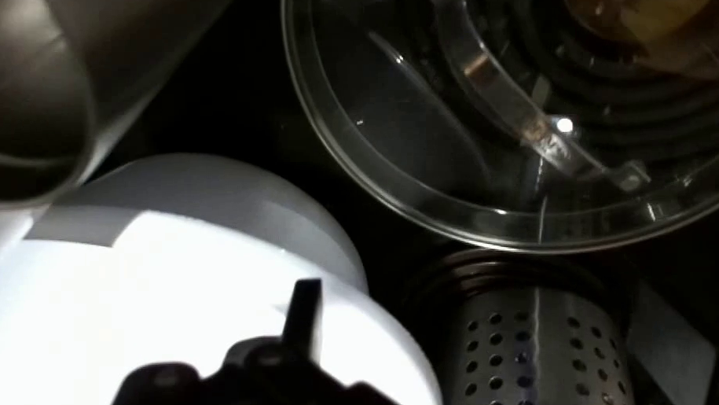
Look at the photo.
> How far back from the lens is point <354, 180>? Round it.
36 centimetres.
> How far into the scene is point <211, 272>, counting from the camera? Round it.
24 centimetres.
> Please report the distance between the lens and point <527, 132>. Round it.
31 centimetres.
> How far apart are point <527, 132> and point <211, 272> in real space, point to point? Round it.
18 centimetres.
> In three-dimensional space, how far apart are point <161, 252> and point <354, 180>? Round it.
15 centimetres.
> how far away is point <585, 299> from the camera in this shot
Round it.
36 centimetres.
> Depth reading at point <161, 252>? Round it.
23 centimetres.
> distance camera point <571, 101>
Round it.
30 centimetres.
